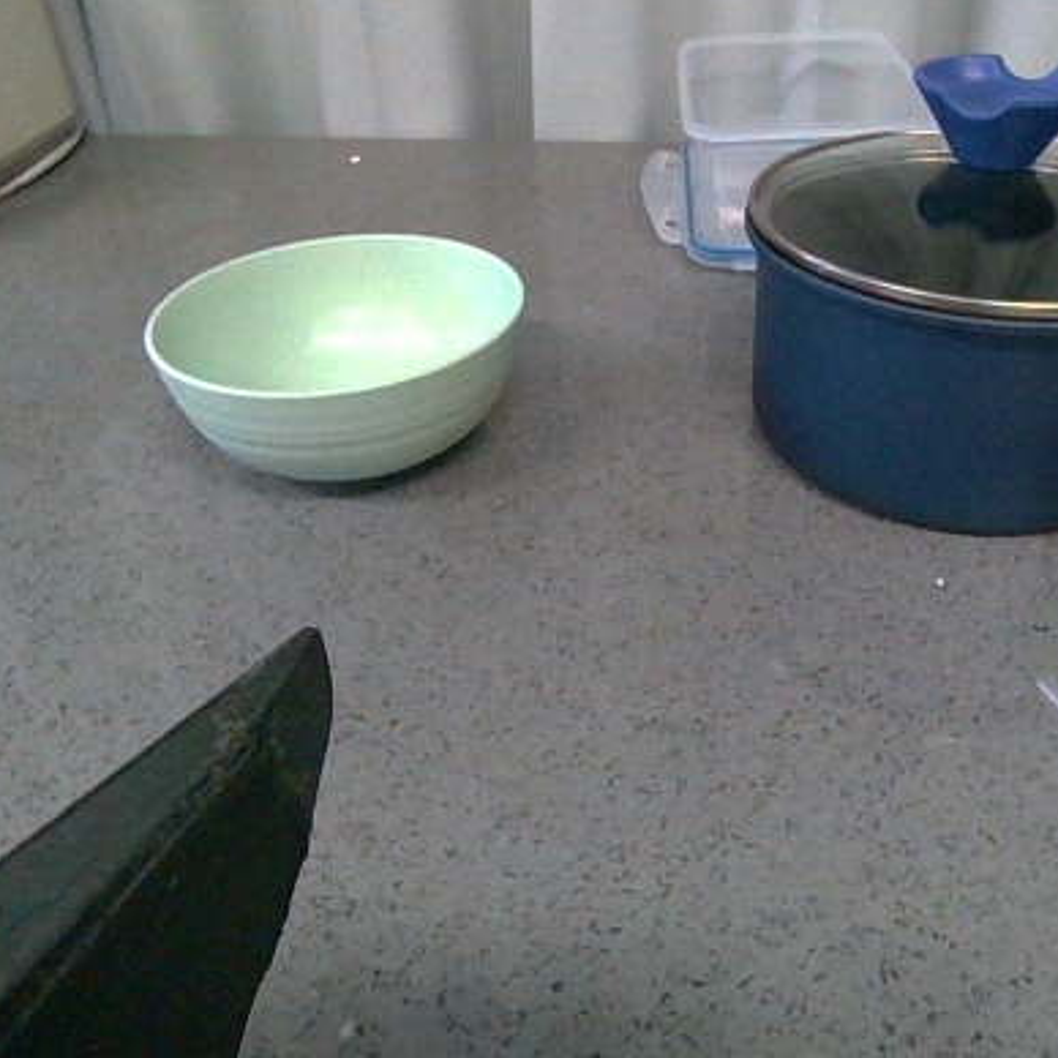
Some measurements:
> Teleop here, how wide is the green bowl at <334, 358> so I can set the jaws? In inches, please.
Around 4.8 in.
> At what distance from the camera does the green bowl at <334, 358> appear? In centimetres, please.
Around 44.6 cm.
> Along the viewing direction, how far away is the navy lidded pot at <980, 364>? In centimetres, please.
Around 32.6 cm.
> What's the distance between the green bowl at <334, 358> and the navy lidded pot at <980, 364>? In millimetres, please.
Around 260 mm.
